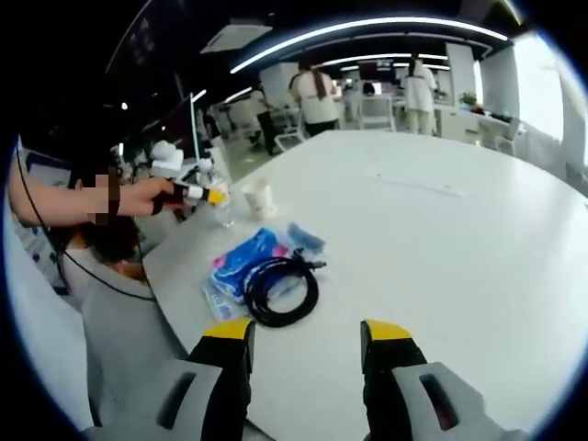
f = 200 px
Prompt: The paper cup less wide than 7 cm?
Response: Yes.

